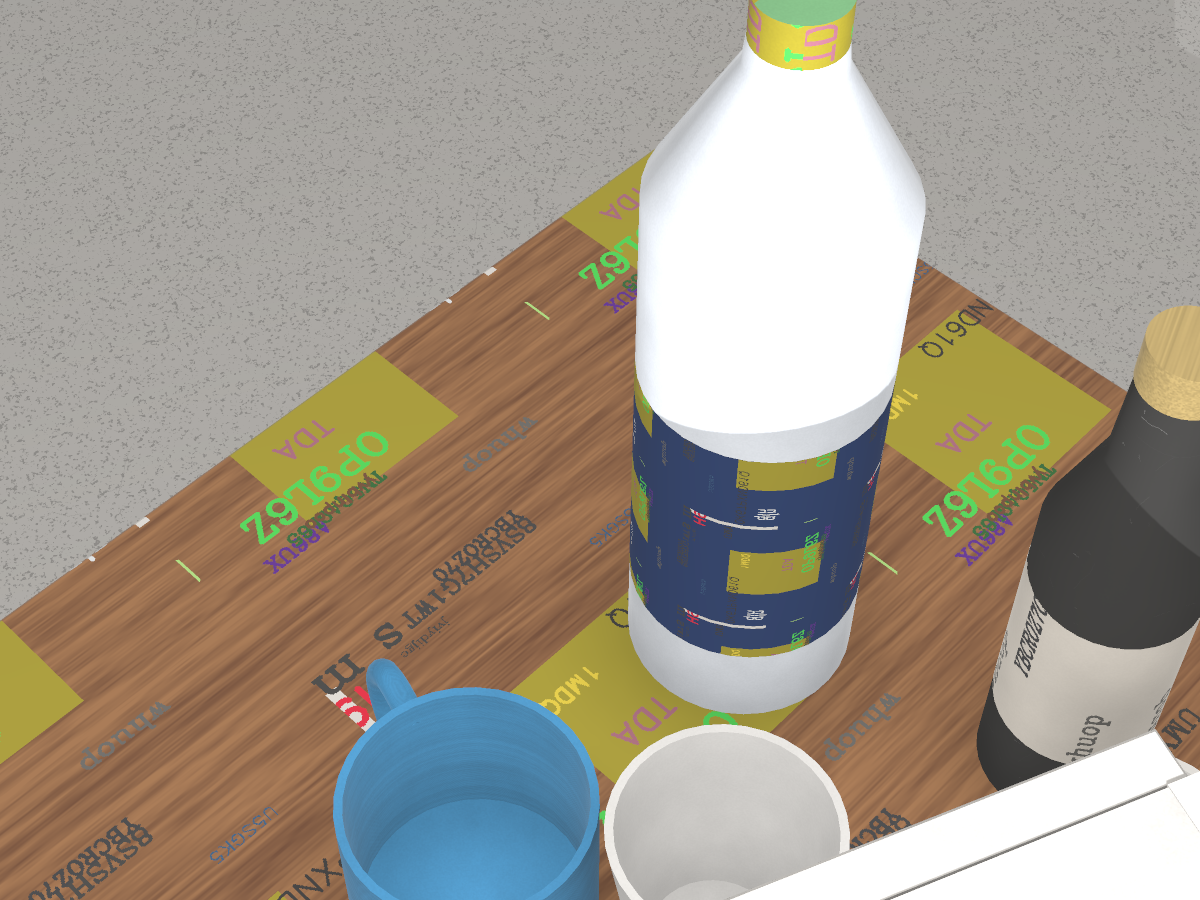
Tell me how far into the scene the mug at column 465, row 799 sits, measured from the camera.
Answer: Approximately 0.76 metres.
Need depth of the bottle at column 765, row 363 from the camera.
Answer: Approximately 0.63 metres.
Camera-wise, the spot at column 186, row 339 or the spot at column 124, row 806, which is closer?
Answer: The spot at column 124, row 806.
Please give distance of the spot at column 477, row 111 from the mug at column 465, row 799.
Answer: Approximately 1.27 metres.
Can you tell how far the spot at column 1144, row 150 is from the camera?
Answer: Approximately 1.91 metres.
How far back from the spot at column 414, row 432 is the spot at column 477, row 111 along the optical axis?
Answer: Approximately 1.07 metres.
